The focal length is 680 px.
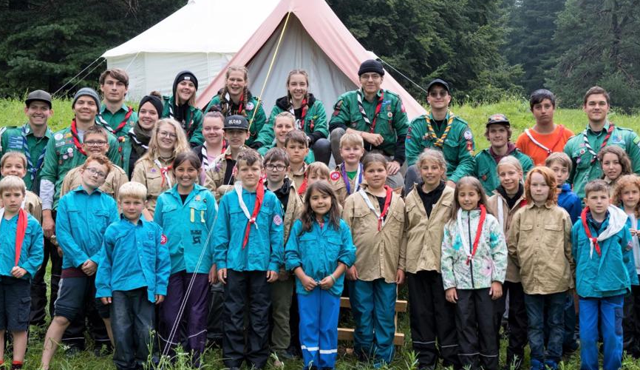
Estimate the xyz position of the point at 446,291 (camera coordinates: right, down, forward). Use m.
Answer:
(0.74, 0.62, 3.92)

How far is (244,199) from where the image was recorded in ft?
13.0

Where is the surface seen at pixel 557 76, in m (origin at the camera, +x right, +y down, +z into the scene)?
(10.13, -4.62, 28.77)

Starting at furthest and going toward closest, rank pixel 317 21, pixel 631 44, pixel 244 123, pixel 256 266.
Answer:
1. pixel 631 44
2. pixel 317 21
3. pixel 244 123
4. pixel 256 266

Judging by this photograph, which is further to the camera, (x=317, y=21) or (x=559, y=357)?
(x=317, y=21)

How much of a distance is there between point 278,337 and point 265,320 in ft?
0.83

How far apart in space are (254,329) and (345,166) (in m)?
1.26

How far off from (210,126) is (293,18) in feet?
8.86

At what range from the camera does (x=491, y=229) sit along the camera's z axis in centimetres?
391

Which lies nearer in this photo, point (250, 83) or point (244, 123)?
point (244, 123)

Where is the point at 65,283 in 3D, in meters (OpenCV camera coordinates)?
(-1.48, 0.57, 3.92)

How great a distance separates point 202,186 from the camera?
4.47m

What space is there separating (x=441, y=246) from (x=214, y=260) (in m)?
1.33

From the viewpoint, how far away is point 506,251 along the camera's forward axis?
3893mm

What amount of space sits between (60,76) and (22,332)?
14252 mm

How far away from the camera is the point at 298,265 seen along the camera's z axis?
3.90 m

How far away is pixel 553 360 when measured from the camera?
3897 mm

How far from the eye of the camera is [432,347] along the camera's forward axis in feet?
13.2

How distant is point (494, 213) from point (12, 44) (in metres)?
15.7

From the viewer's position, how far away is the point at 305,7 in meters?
6.90

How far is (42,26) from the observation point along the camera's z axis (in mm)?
16335

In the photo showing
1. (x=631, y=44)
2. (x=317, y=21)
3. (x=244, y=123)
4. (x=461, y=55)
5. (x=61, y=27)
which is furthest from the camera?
(x=631, y=44)
